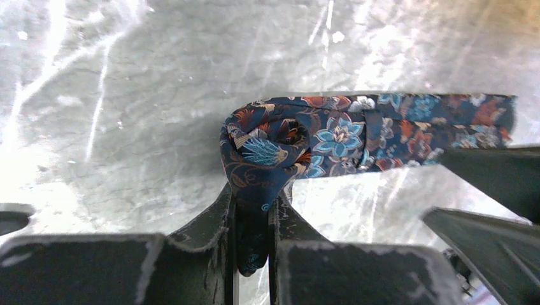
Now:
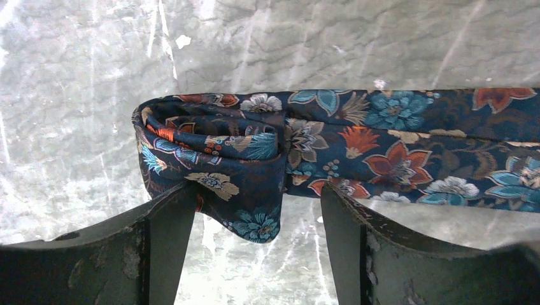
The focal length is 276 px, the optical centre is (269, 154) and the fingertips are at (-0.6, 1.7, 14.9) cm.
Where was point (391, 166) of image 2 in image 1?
[416, 145]
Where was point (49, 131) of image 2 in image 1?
[172, 115]
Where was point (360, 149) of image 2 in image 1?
[407, 136]
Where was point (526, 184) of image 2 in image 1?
[462, 147]
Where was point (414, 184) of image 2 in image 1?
[424, 156]
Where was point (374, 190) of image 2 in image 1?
[405, 161]
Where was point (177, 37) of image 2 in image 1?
[334, 33]
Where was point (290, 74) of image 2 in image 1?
[392, 73]
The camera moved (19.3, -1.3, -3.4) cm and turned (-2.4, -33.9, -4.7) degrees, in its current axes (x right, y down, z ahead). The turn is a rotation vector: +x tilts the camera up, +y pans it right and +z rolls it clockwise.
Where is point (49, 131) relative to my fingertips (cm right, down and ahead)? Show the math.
Same point in image 1: (172, 115)
Lens distortion: small
Without the rotation = (172, 115) rotated by (2.4, 33.9, 4.7) degrees = (344, 103)
Shift in x = 344 - 49 = 295 px
Pixels from centre = 344 - 269 = 75 px
Depth = (focal length · move right - pixels from centre · move ahead) / shift = (276 · 19.3 - 75 · (-3.4)) / 295 = (5326.8 - (-255)) / 295 = 5581.8 / 295 = 18.9 cm
Right of the camera ≈ -15.3 cm
Down from the camera ≈ -1.6 cm
From the fingertips = (right, down, depth) - fingertips = (-15.3, -1.6, 18.9) - (-0.6, 1.7, 14.9) = (-14.7, -3.3, 4.0) cm
If I closed now, would that point be between the fingertips? no
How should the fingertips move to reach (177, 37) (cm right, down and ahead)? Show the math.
Same point in image 1: (334, 33)
Lens distortion: small
Without the rotation = (334, 33) rotated by (2.4, 33.9, 4.7) degrees = (591, -23)
Shift in x = 591 - 177 = 414 px
Pixels from centre = 591 - 269 = 322 px
Depth = (focal length · move right - pixels from centre · move ahead) / shift = (276 · 19.3 - 322 · (-3.4)) / 414 = (5326.8 - (-1094.8)) / 414 = 6421.6 / 414 = 15.5 cm
Right of the camera = (x - centre x) · depth / focal length = (177 - 269) · 15.5 / 276 = -5.2 cm
Down from the camera = (y - centre y) · depth / focal length = (37 - 154) · 15.5 / 276 = -6.6 cm
From the fingertips = (right, down, depth) - fingertips = (-5.2, -6.6, 15.5) - (-0.6, 1.7, 14.9) = (-4.6, -8.3, 0.6) cm
If I closed now, would that point be between the fingertips? no
